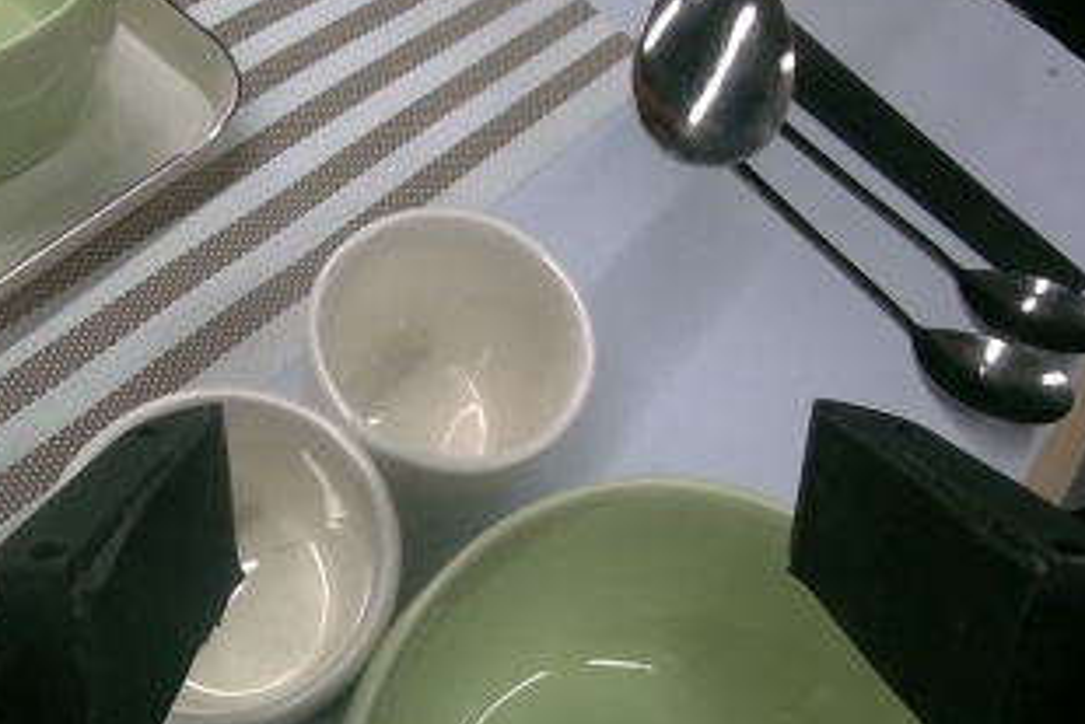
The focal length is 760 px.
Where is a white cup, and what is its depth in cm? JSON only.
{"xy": [449, 320], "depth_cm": 20.7}
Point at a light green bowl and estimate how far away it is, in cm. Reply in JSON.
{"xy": [614, 673], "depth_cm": 17.6}
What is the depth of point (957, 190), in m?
0.311
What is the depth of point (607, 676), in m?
0.176
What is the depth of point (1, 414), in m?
0.200
